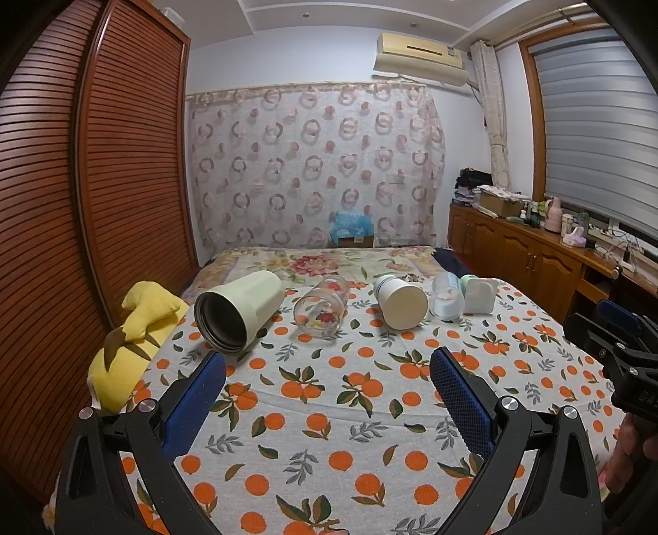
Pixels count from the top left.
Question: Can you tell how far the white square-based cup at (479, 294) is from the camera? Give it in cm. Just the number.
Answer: 38.0

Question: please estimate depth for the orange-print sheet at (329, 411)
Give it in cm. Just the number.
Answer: 23.5

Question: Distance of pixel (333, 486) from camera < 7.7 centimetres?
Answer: No.

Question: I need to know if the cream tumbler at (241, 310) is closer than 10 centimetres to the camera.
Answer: No.

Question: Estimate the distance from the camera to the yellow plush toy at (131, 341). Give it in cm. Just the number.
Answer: 42.7

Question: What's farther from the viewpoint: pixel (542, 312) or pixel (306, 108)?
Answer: pixel (306, 108)

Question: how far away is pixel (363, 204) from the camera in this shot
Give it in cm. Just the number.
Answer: 219.4

